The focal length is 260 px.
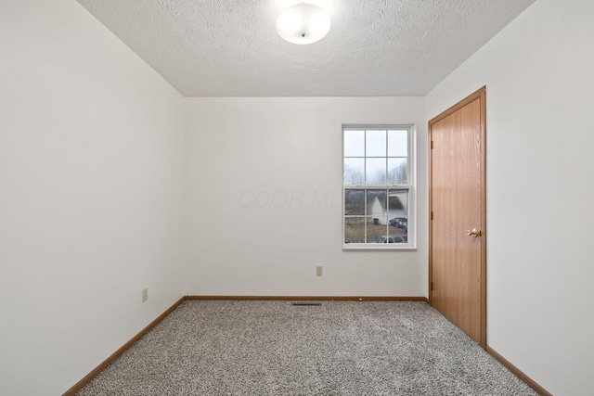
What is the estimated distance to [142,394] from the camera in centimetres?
164

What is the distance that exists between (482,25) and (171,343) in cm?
344

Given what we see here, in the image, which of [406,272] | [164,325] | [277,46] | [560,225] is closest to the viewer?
[560,225]

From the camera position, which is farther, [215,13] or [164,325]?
[164,325]

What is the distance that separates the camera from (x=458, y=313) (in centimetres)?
246

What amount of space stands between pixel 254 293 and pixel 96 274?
175 centimetres

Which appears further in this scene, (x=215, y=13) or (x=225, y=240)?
(x=225, y=240)

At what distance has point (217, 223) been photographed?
3213 millimetres

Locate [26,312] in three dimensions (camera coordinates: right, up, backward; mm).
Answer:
(-1405, -593, -1354)

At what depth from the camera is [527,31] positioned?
169cm

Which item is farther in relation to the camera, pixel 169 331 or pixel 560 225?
pixel 169 331

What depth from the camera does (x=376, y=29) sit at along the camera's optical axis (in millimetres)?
1894

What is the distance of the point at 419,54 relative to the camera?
224 cm

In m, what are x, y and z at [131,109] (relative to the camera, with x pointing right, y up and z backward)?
(-1.40, 0.75, -2.21)

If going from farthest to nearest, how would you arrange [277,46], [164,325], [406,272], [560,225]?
[406,272] → [164,325] → [277,46] → [560,225]

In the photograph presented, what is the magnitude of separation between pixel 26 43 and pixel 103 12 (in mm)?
597

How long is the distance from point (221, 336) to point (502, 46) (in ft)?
10.6

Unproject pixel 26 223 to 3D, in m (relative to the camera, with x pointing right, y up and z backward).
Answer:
(-1.41, -0.13, -1.36)

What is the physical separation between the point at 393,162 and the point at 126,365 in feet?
10.7

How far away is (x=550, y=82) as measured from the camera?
61.0 inches

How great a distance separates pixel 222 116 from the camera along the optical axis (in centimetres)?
320

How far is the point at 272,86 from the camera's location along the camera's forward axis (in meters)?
2.89

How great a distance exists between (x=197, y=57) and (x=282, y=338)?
2587 mm
